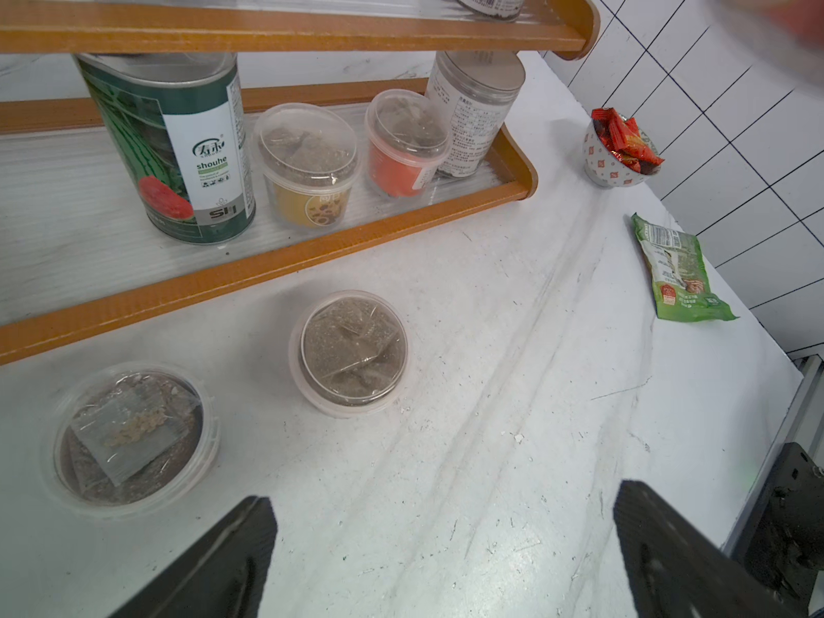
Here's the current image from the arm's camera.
**Question:** need to line up on the watermelon can at pixel <168, 101>, how much each way
[inches] Digits only. Use signs: + is right and up.
**Answer:** [-4.9, +3.8]

**Question:** How much does the wrist need to advance for the fingertips to be even with the watermelon can at pixel <168, 101> in inches? Digits only.
**Answer:** 5.3

